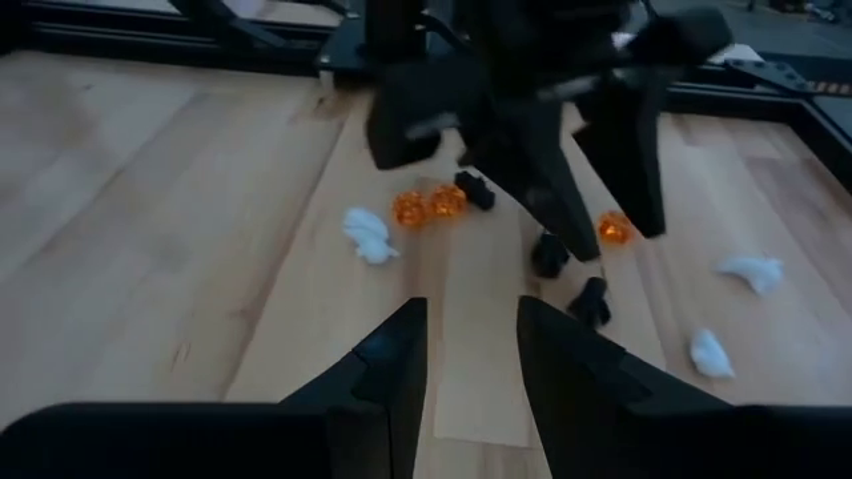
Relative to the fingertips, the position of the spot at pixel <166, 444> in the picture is lower.
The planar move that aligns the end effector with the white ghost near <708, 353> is 12.6 centimetres to the right and 6.9 centimetres down.
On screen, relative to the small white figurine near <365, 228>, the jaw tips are lower.
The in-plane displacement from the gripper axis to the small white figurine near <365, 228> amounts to 4.9 centimetres to the left and 2.7 centimetres down.
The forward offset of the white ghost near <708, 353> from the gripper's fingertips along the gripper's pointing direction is 8.2 centimetres.
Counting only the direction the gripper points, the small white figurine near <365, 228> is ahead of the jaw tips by 14.7 centimetres.
